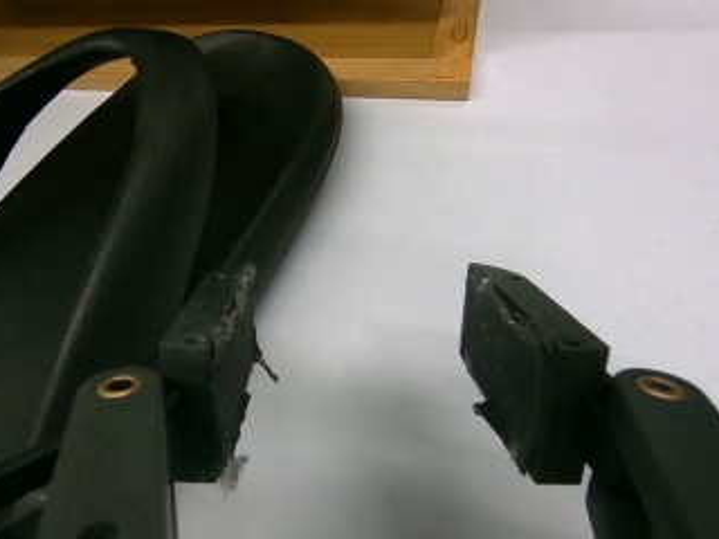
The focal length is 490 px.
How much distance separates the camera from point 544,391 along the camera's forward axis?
0.072 m

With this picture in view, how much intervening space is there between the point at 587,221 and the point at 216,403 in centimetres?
15.0

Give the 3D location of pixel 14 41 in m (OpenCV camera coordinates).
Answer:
(-0.230, -0.152, 0.305)

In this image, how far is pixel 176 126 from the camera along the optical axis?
0.133 meters

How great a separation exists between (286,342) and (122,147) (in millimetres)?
118

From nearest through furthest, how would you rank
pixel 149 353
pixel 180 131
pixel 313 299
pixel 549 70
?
pixel 149 353 < pixel 180 131 < pixel 313 299 < pixel 549 70

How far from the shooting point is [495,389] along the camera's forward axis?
8.6cm

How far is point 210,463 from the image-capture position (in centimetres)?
7.2

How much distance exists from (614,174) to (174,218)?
159 mm

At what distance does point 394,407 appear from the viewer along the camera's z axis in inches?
5.46

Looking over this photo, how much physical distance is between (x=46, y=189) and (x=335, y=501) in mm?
162

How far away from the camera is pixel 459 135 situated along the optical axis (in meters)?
0.212

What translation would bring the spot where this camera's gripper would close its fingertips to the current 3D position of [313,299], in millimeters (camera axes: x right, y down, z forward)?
(-15, 4, 51)

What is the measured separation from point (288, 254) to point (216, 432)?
0.109m

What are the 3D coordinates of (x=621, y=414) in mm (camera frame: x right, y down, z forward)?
(33, 18, 65)

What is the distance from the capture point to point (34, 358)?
13.7 centimetres

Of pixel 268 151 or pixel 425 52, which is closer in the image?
pixel 268 151

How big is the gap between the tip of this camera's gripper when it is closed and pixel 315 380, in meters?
0.044

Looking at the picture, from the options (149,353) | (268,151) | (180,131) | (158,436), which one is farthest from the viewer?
(268,151)

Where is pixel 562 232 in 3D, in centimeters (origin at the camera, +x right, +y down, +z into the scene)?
(6.9, -1.3, 17.4)

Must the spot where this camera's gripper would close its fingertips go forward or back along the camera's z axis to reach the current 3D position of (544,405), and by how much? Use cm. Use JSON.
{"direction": "back", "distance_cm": 4.0}

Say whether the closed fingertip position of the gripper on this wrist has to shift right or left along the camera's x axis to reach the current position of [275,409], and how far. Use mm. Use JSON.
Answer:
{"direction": "left", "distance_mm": 24}

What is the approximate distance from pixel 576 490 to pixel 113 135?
0.695 ft

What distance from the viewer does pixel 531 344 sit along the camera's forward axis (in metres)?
0.075

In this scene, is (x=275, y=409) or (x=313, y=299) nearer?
(x=275, y=409)

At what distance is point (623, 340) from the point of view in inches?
5.81

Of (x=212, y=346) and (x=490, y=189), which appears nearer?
(x=212, y=346)
